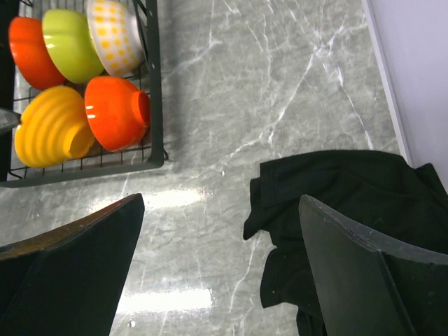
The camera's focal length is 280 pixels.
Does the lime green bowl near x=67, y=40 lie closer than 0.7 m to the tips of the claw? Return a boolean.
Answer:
True
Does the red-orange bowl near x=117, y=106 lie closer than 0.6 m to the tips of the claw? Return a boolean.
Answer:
True
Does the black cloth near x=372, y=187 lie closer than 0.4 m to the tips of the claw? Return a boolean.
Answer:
True
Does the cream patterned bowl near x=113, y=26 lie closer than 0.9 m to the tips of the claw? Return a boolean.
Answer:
True
